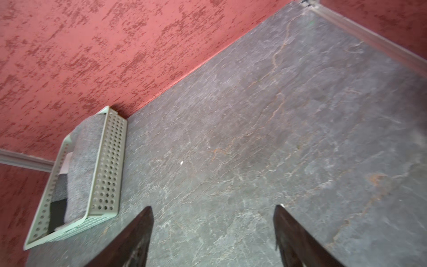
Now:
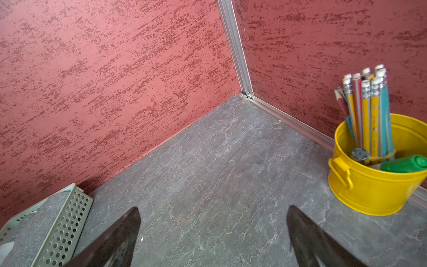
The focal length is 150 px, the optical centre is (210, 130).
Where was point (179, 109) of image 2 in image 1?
[213, 25]
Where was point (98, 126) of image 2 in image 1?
[123, 46]
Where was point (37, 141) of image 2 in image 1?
[68, 62]
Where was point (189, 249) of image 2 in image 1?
[228, 178]
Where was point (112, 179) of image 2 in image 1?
[145, 106]
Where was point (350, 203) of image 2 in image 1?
out of view
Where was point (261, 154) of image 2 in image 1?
[324, 87]
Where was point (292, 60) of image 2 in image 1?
out of view
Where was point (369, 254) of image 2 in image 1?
out of view
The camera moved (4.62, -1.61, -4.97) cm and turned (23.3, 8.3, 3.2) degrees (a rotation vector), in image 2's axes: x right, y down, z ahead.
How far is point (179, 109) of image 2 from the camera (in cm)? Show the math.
Match in image 1: (213, 25)
Lens distortion: small, but non-square pixels can throw off triangulation
Depth ≈ 56.8 cm
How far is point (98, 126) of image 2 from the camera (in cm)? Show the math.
Match in image 1: (123, 46)
Lens distortion: small, but non-square pixels can throw off triangulation
Depth ≈ 48.3 cm
